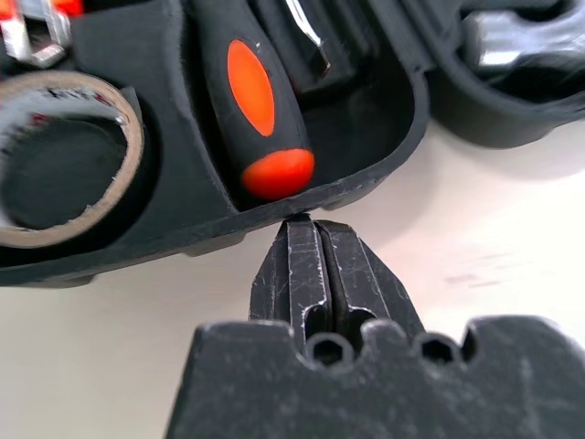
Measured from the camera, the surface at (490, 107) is 12.4 centimeters away.
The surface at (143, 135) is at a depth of 11.7 centimeters.
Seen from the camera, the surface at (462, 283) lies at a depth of 13.4 centimeters.
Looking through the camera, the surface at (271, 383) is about 4.6 centimeters away.
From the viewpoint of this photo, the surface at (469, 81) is 12.4 centimeters away.
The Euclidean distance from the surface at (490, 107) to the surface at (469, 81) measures 1.1 centimeters.
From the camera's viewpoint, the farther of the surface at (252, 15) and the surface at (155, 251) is the surface at (252, 15).
